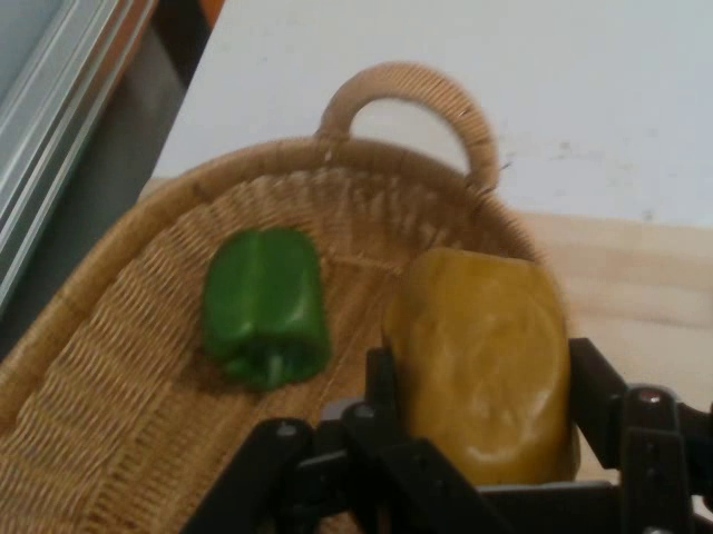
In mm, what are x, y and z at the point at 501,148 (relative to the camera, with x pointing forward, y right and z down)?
(469, 100, -82)

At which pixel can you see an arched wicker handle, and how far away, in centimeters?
(407, 94), 34.8 centimeters

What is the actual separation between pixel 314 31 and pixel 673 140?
278mm

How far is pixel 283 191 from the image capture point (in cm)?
41.0

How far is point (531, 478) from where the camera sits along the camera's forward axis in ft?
0.480

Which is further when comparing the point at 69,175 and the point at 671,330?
the point at 69,175

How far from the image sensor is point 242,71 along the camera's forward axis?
0.521m

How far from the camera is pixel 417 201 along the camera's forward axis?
1.328 feet

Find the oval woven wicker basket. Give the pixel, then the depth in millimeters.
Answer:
(124, 368), 380 millimeters

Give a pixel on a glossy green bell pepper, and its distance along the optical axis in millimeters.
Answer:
[265,304], 345 millimeters

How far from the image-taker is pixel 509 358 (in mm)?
158

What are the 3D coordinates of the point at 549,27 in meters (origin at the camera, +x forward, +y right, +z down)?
(0.519, 0.147, -0.183)

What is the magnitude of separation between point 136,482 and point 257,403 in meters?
0.075

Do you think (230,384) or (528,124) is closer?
(230,384)

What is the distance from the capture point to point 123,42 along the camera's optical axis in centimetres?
54.4

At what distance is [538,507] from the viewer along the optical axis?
112 mm

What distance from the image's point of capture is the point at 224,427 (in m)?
0.375

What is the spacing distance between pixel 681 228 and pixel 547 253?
8.4 cm

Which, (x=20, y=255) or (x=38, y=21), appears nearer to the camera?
(x=20, y=255)

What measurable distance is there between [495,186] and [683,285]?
138mm
